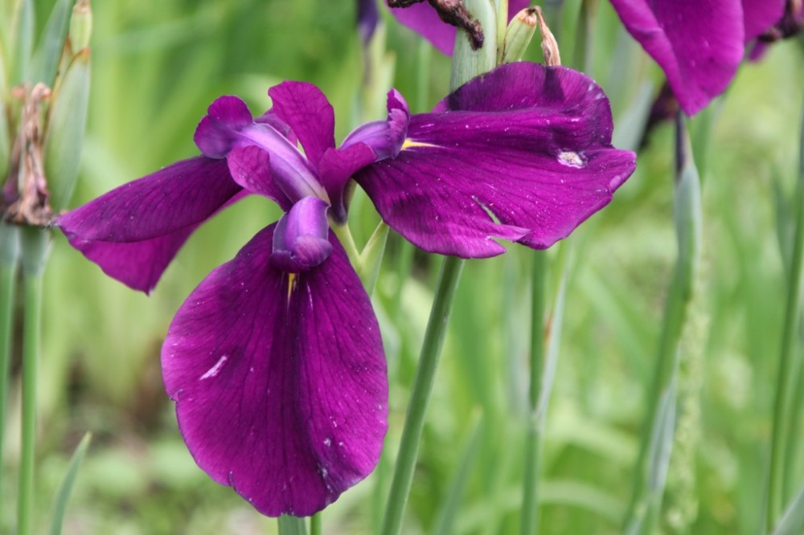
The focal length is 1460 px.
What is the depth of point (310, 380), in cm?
33.1
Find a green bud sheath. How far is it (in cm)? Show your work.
Location: (67, 130)
Endpoints: (55, 210), (84, 48)
Span in the image = √((84 - 55)² + (210 - 48)²) = 165 px
Physical span ≈ 4.8 cm
Distance = focal length · physical span / span in the image = 1460 · 4.8 / 165 = 42.5 cm
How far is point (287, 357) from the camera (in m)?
0.34
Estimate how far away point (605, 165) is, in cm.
33.4
